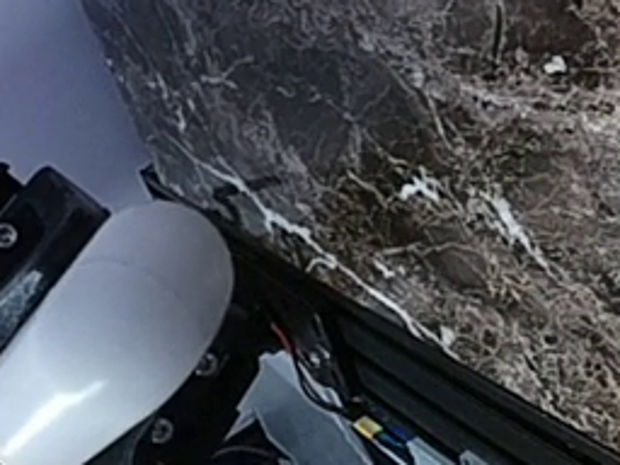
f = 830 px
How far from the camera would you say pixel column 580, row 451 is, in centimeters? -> 28.0 cm
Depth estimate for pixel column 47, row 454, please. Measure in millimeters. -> 130 mm
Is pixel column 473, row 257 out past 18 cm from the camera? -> Yes
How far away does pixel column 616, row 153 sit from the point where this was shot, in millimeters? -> 191 mm
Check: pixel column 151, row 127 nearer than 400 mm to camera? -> No
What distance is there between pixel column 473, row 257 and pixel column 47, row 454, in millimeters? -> 180 mm
